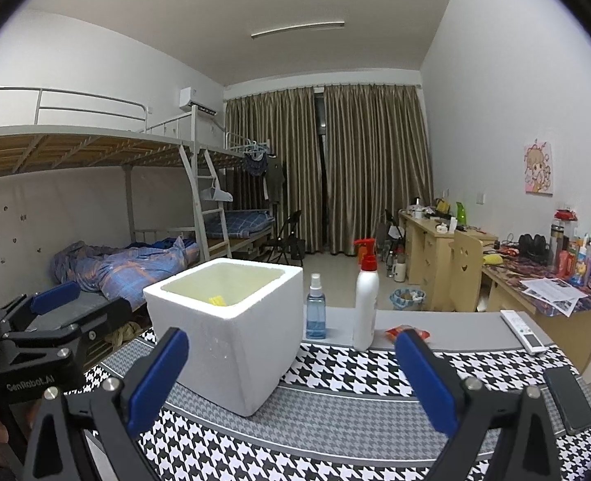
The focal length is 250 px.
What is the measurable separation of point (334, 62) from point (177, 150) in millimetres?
2862

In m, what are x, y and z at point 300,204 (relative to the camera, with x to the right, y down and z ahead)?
(0.085, -0.571, 3.961)

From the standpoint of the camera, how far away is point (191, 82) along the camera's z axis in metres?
3.061

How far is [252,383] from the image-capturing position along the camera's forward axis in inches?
10.43

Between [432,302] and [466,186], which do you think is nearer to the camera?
[432,302]

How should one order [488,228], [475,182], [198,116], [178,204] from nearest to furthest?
[488,228] → [475,182] → [178,204] → [198,116]

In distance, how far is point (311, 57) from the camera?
3079 millimetres

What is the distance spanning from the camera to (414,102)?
3.209 m

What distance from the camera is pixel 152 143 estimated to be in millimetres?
1577

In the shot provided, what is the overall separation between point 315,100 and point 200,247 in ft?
10.060

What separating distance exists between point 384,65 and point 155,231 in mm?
4020

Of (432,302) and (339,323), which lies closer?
(339,323)

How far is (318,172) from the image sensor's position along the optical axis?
12.528 feet

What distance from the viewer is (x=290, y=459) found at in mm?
202

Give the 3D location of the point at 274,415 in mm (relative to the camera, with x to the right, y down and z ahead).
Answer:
(-27, 229, 273)

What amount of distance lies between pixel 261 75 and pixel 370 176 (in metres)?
2.540

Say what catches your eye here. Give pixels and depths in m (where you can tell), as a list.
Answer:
- white foam box (229, 332): 0.234 m
- orange-red packet (396, 332)
- white pump bottle (365, 305): 0.391 m
- small blue spray bottle (315, 313): 0.454 m
- black-and-white houndstooth cloth (332, 467): 0.188 m
- dark phone (568, 397)

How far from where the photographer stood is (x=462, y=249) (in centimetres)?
106.1
